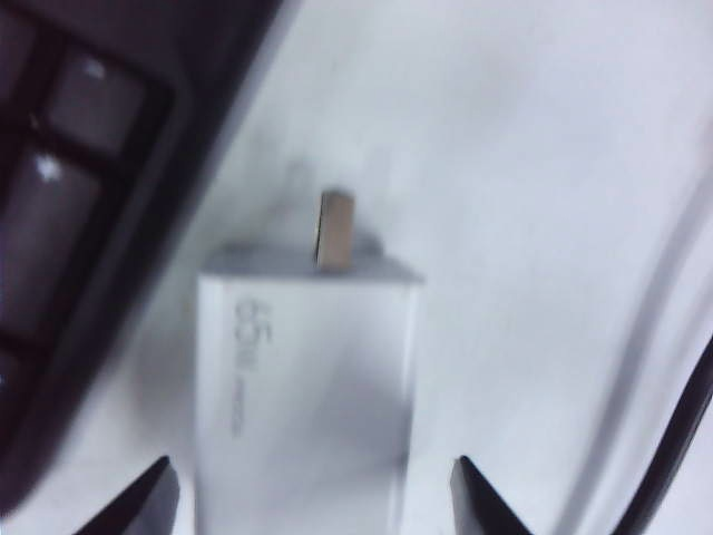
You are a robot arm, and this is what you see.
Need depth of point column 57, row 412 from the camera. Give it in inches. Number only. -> 4.4
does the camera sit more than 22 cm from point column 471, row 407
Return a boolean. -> false
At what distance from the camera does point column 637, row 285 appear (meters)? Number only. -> 0.143
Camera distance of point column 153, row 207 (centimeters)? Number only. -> 10.6
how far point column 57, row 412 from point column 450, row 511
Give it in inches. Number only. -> 4.1
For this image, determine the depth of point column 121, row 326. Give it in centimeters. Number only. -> 11.4
